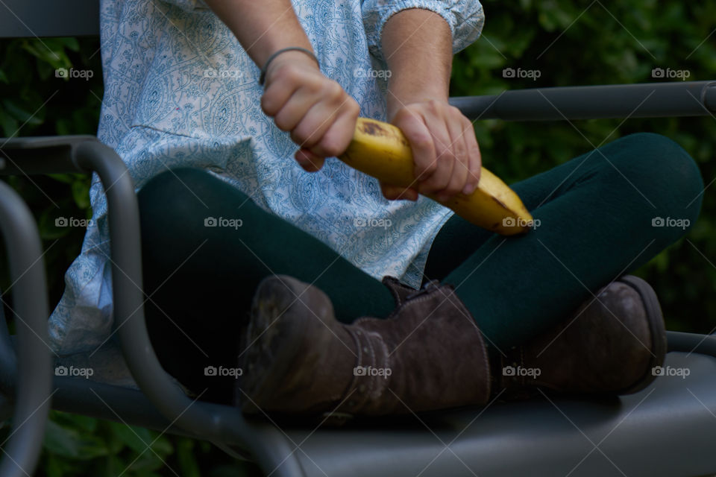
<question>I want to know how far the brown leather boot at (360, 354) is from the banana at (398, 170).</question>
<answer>~17.9 cm</answer>
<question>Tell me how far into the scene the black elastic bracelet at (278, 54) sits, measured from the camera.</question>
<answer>~117.0 cm</answer>
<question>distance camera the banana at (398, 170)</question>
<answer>~117.5 cm</answer>
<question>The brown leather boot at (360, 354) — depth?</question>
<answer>~110.7 cm</answer>
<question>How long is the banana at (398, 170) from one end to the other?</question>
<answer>~18.3 cm</answer>
